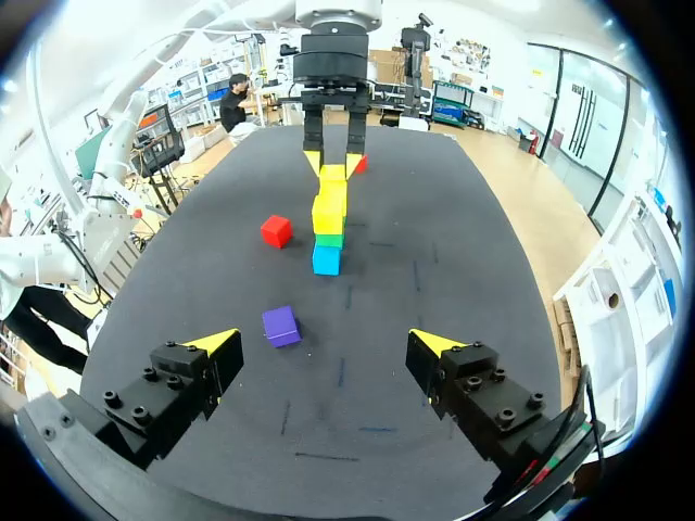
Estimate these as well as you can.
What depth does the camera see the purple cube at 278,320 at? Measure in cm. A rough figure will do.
Close to 21 cm.

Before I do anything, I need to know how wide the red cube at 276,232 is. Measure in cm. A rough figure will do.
I'd say 4 cm.

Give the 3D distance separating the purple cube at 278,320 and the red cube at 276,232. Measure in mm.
About 127 mm.

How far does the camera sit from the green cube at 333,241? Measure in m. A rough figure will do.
0.26 m or so.

